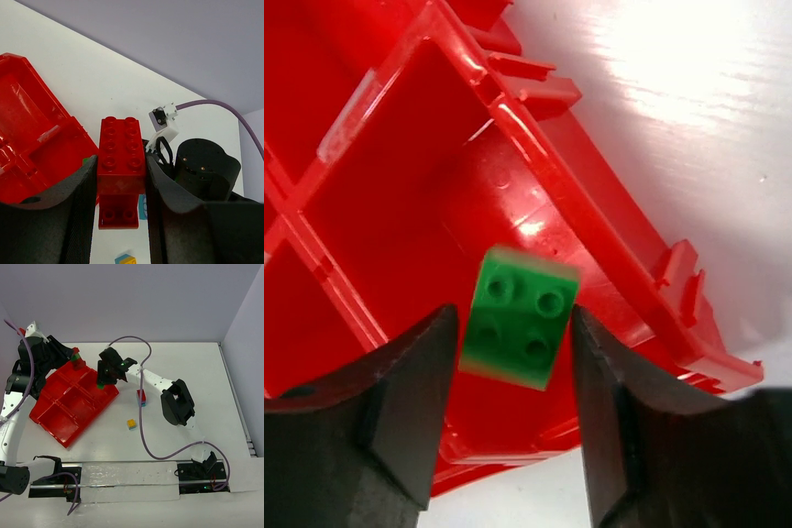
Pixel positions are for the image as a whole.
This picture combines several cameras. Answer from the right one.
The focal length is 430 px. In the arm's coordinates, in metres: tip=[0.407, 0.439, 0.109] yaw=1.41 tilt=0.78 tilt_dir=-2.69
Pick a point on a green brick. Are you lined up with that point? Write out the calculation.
Green brick: pixel (519, 314)
Spot straight below the gripper: (512, 315)
Gap right in the image ≈ 0.007 m
Gap up in the image ≈ 0.004 m
Image right, in the arm's axes = (cos(yaw), sin(yaw)) = (cos(1.41), sin(1.41)) = (0.160, 0.987)
Image up, in the arm's axes = (-sin(yaw), cos(yaw)) = (-0.987, 0.160)
Move = gap right × image right + gap up × image up = 0.007 × (0.160, 0.987) + 0.004 × (-0.987, 0.160) = (-0.003, 0.008) m
New position = tip + move = (0.407, 0.439) + (-0.003, 0.008) = (0.404, 0.447) m
Distance to move = √((-0.003)² + 0.008²) = 0.009 m
Lined up (within 0.02 m)? 0.009 < 0.02, so yes
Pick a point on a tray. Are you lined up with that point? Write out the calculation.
Tray: pixel (333, 219)
Spot straight below the gripper: (512, 315)
Gap right in the image ≈ -0.097 m
Gap up in the image ≈ 0.025 m
Image right, in the arm's axes = (cos(yaw), sin(yaw)) = (cos(1.41), sin(1.41)) = (0.160, 0.987)
Image up, in the arm's axes = (-sin(yaw), cos(yaw)) = (-0.987, 0.160)
Move = gap right × image right + gap up × image up = -0.097 × (0.160, 0.987) + 0.025 × (-0.987, 0.160) = (-0.040, -0.092) m
New position = tip + move = (0.407, 0.439) + (-0.040, -0.092) = (0.367, 0.347) m
Distance to move = √((-0.040)² + (-0.092)²) = 0.100 m
Lined up (within 0.02 m)? 0.100 ≥ 0.02, so no
